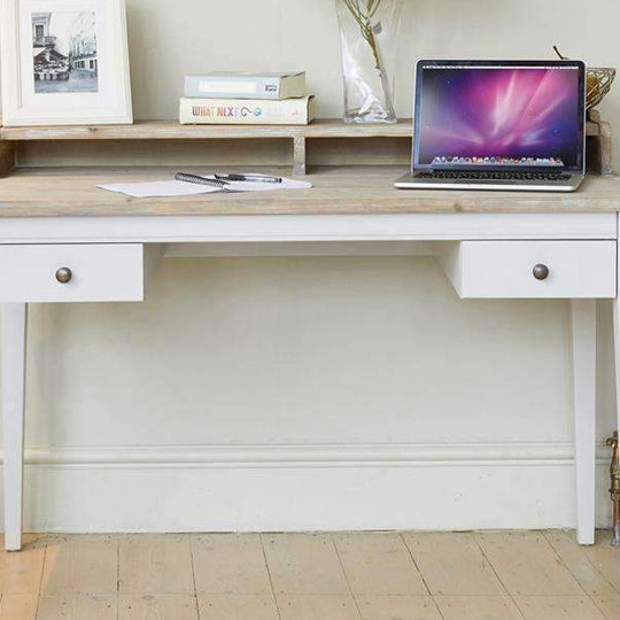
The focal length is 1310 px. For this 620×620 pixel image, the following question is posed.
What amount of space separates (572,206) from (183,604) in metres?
1.02

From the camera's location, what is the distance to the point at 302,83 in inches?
103

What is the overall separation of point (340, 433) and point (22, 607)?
769 mm

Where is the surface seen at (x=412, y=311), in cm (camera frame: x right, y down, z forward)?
(22, 0, 280)

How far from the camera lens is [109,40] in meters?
2.57

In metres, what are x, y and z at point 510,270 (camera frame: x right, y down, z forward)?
(0.34, -0.07, 2.23)

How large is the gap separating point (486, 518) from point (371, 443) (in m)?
0.30

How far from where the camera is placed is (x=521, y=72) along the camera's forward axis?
2420 mm

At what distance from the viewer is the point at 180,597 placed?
2479 millimetres

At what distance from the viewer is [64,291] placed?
7.19ft

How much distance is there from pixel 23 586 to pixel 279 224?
0.90 meters

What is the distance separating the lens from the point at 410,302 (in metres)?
2.79

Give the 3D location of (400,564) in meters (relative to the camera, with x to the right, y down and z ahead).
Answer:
(0.18, 0.51, 2.66)

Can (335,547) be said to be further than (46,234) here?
Yes

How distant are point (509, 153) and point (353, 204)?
385 mm

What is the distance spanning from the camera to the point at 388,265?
2.78 metres

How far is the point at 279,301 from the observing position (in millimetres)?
2781

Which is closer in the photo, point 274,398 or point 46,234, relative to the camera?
point 46,234

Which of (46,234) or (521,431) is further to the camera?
(521,431)

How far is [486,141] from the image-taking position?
2428 mm

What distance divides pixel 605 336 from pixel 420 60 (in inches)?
29.7
